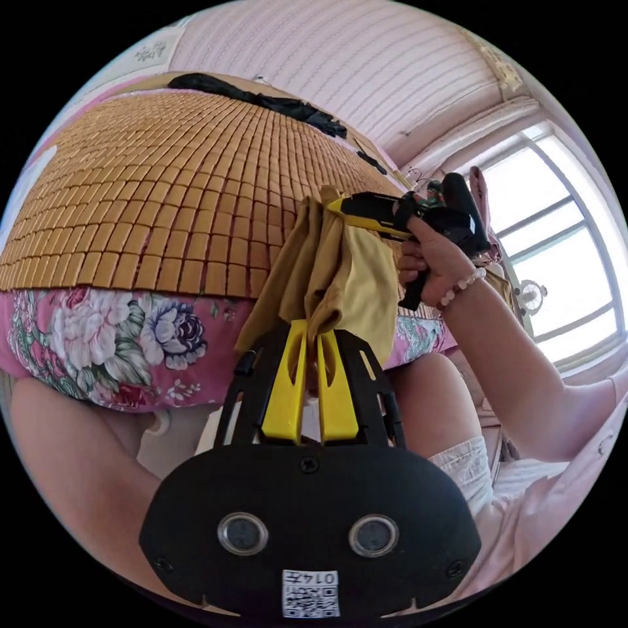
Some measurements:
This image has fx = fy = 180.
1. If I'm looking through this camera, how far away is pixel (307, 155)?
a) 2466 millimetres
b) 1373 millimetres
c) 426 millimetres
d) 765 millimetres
c
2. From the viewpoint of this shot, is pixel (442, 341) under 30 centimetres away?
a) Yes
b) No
b
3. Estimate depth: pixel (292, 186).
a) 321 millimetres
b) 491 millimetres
a
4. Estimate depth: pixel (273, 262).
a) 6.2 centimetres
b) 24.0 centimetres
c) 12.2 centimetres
b
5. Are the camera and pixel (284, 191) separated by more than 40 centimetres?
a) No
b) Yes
a
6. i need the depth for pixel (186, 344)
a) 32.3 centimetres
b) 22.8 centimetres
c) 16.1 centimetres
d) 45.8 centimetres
c
